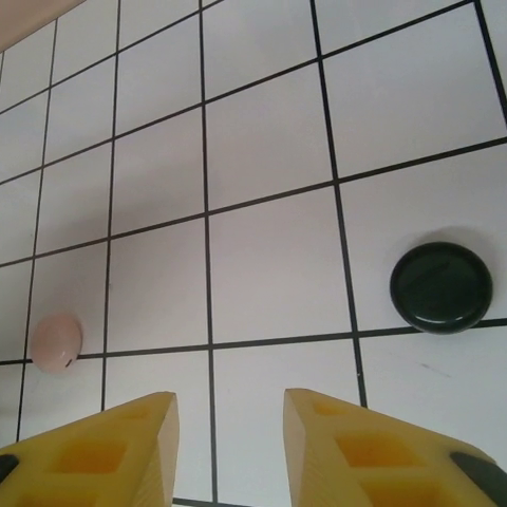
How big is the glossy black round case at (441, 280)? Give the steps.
Actual span: about 4.8 cm
Edges: (441, 242), (441, 333)
Apparent span = 333 - 242 = 91 px
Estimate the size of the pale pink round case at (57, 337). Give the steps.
Actual span: about 5.0 cm
Edges: (57, 313), (57, 373)
Apparent span = 373 - 313 = 60 px
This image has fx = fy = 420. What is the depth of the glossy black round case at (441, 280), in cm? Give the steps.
Depth = focal length * actual span / apparent span = 420 * 4.8 / 91 = 22.2 cm
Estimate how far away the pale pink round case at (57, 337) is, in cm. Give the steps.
Depth = focal length * actual span / apparent span = 420 * 5.0 / 60 = 35.0 cm
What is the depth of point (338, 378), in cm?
24.6
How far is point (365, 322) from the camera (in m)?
0.246
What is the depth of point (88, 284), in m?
0.366
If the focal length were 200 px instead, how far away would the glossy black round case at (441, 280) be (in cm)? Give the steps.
Depth = focal length * actual span / apparent span = 200 * 4.8 / 91 = 10.5 cm
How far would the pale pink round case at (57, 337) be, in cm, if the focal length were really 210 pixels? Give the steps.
Depth = focal length * actual span / apparent span = 210 * 5.0 / 60 = 17.5 cm
